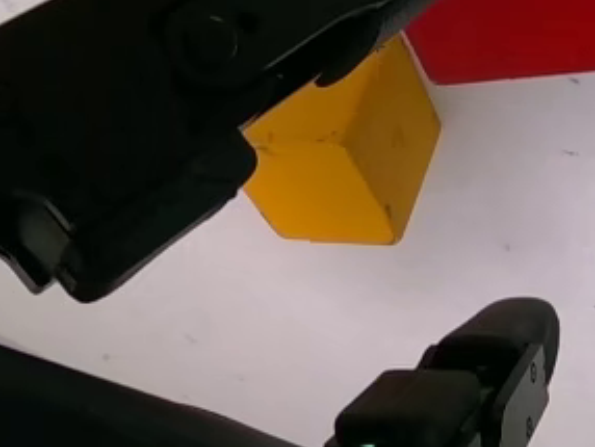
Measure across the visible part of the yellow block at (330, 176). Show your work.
Actual size ≈ 6.5 cm
Opposite edges: (262, 215), (438, 116)
Size in pixels = sqrt((438 - 262)^2 + (215 - 116)^2) = 202 px
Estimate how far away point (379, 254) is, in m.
0.356
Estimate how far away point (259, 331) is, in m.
0.469
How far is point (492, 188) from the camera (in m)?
0.292
